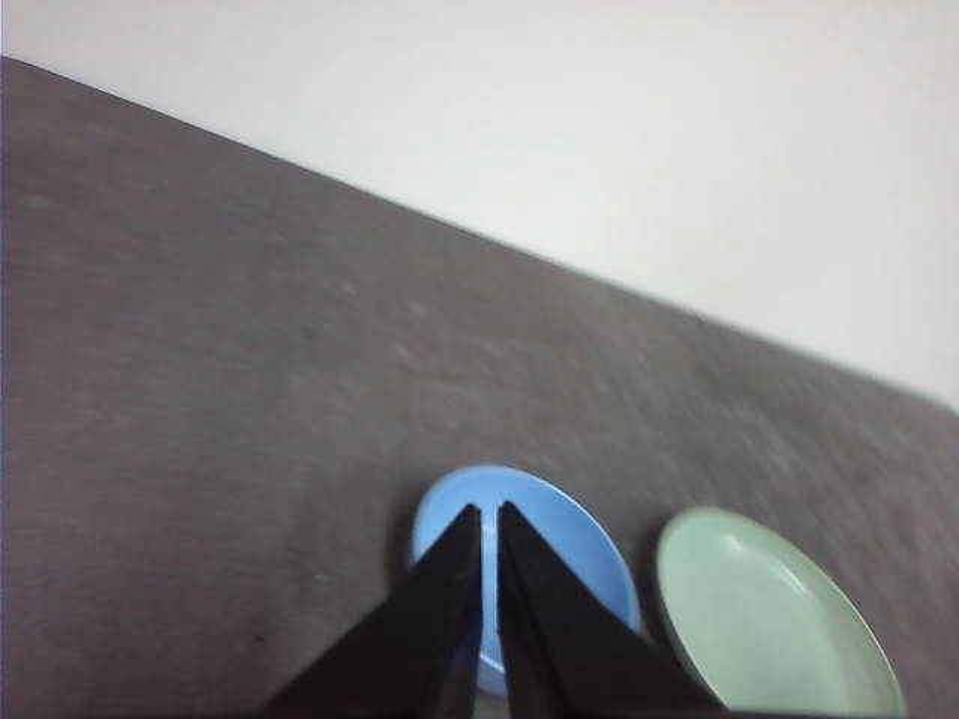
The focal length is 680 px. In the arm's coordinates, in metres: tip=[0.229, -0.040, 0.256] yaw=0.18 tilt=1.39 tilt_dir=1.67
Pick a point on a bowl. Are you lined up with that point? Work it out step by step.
Bowl: at (582, 545)
Going straight down, the gripper lands: below the picture
Error right in the picture ≈ 0.145 m
Error up in the picture ≈ 0.207 m
Picture right, in the arm's axes = (cos(yaw), sin(yaw)) = (cos(0.18), sin(0.18)) = (0.984, 0.179)
Picture up, in the arm's axes = (-sin(yaw), cos(yaw)) = (-0.179, 0.984)
Move = error right * picture right + error up * picture up = 0.145 * (0.984, 0.179) + 0.207 * (-0.179, 0.984) = (0.106, 0.230) m
Goal = tip + move = (0.229, -0.040) + (0.106, 0.230) = (0.335, 0.190) m
Distance to move = sqrt(0.106^2 + 0.230^2) = 0.253 m
Lined up (within 0.02 m)? 0.253 >= 0.02, so no
